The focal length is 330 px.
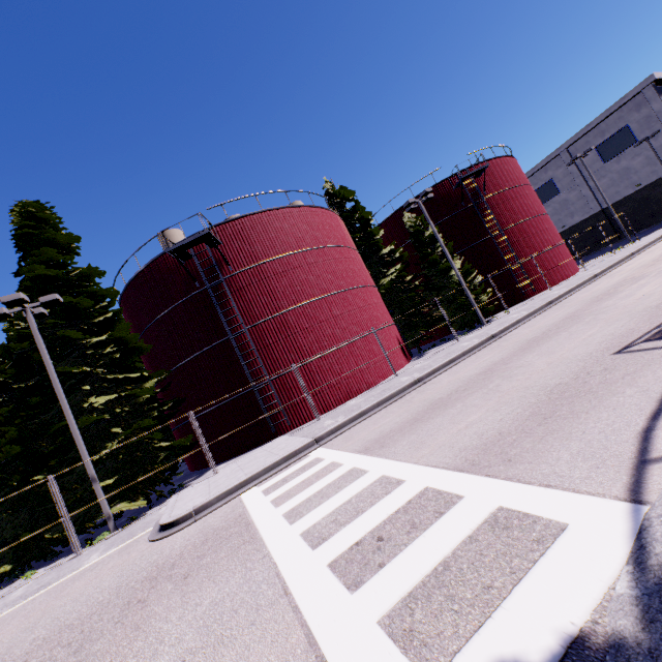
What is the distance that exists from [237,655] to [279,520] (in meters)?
3.10

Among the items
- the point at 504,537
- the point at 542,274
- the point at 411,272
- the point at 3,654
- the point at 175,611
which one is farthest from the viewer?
the point at 411,272

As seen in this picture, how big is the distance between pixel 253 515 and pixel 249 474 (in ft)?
11.1

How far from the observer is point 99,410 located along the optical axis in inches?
617

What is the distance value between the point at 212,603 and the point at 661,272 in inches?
686

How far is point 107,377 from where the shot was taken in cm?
1648

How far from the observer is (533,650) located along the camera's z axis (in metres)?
2.26

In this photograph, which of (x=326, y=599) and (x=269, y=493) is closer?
(x=326, y=599)

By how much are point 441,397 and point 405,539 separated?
21.1 ft

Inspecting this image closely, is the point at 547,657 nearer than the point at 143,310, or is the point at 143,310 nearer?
the point at 547,657

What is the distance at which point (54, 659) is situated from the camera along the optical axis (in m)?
5.44

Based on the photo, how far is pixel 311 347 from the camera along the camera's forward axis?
1856cm

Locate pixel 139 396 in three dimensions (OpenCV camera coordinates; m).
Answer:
(-9.56, 3.27, 16.48)

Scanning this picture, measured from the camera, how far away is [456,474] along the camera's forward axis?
5.09m

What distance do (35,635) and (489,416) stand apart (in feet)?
34.1

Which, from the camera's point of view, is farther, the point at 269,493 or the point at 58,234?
the point at 58,234

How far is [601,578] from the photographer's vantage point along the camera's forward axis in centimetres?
251

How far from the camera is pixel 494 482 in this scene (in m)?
4.39

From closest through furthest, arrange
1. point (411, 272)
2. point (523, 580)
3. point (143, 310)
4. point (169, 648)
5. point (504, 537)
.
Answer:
point (523, 580)
point (504, 537)
point (169, 648)
point (143, 310)
point (411, 272)

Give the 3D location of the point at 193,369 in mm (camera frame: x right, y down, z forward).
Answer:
(-7783, 2203, 18797)

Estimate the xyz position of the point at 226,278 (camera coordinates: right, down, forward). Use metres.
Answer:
(-5.87, -2.92, 18.52)

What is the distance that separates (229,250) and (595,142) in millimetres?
53039

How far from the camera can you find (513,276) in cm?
2703
